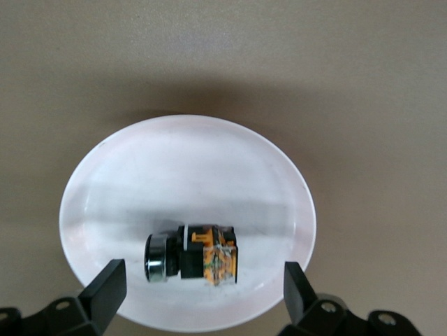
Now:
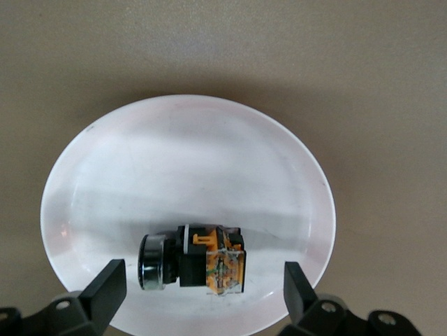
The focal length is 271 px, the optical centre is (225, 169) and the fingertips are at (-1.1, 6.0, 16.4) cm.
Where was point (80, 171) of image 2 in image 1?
[93, 180]
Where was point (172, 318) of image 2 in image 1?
[174, 308]
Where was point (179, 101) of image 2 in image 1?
[177, 119]
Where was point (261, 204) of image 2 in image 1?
[251, 205]
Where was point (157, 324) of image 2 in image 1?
[161, 313]
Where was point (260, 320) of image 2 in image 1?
[253, 310]
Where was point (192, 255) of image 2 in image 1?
[191, 251]
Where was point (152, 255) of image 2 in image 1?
[156, 252]
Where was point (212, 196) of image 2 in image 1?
[208, 198]
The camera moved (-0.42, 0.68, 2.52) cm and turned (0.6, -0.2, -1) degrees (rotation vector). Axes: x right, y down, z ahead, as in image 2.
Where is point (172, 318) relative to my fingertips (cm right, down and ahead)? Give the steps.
Same point in image 1: (174, 308)
Lens distortion: small
Corrected for the turn = (174, 308) rotated by (-0.6, 0.2, 1) degrees = (172, 311)
Shift in y = 311 - 318 = -7 px, too small to triangulate
Estimated depth ≈ 21.1 cm
Right of the camera ≈ -4.2 cm
Down from the camera ≈ 11.8 cm
From the fingertips = (right, down, depth) - fingertips = (-4.2, 11.8, 21.1) - (-1.1, 6.0, 16.4) = (-3.1, 5.8, 4.7) cm
Between the fingers? no
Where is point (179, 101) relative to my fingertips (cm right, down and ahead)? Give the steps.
Same point in image 1: (177, 119)
Lens distortion: small
Corrected for the turn = (177, 119) rotated by (-0.6, 0.2, 1) degrees = (179, 121)
Shift in y = 121 - 101 = 20 px
Pixels from centre = 121 - 169 = -48 px
Depth = (focal length * move down - pixels from centre * move ahead) / shift = (271 * 0.68 - (-48) * 2.52) / 20 = (184.28 - (-120.96)) / 20 = 305.24 / 20 = 15.3 cm
Right of the camera = (x - centre x) * depth / focal length = (179 - 225) * 15.3 / 271 = -2.6 cm
Down from the camera = (y - centre y) * depth / focal length = (101 - 169) * 15.3 / 271 = -3.8 cm
From the fingertips = (right, down, depth) - fingertips = (-2.6, -3.8, 15.3) - (-1.1, 6.0, 16.4) = (-1.5, -9.8, -1.1) cm
Between the fingers? no
